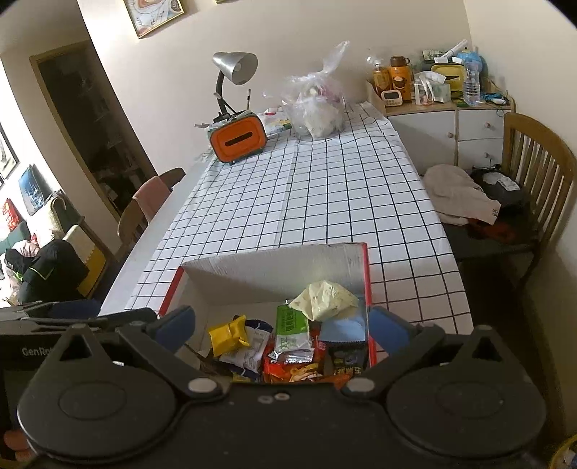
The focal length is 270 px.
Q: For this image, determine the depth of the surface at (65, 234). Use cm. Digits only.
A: 163.1
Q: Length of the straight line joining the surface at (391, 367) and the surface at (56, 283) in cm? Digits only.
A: 203.4
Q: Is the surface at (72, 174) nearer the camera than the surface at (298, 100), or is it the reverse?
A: surface at (298, 100)
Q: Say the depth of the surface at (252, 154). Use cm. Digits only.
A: 92.4
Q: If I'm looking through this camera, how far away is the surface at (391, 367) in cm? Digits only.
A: 6.2
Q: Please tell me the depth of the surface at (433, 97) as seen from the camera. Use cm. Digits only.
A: 77.7
